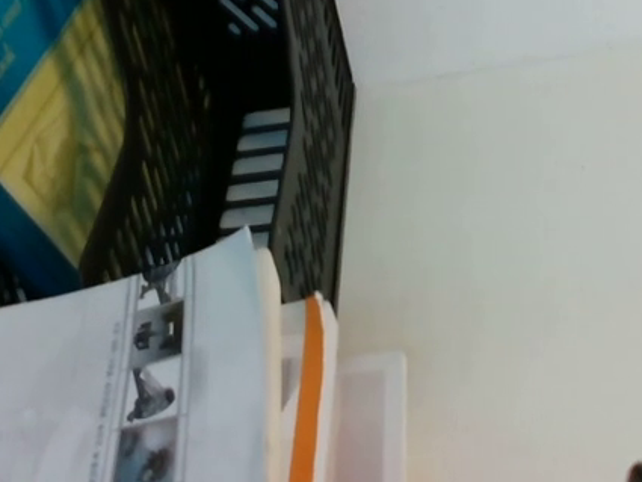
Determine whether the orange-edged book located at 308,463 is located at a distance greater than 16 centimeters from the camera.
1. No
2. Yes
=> 2
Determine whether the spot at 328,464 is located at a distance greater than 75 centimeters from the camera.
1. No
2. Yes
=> 1
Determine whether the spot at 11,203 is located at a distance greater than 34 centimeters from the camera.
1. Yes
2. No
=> 1
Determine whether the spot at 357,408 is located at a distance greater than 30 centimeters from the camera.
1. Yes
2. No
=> 1
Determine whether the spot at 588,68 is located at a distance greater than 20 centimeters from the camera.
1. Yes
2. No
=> 1
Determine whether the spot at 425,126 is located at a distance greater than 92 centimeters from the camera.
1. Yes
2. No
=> 2
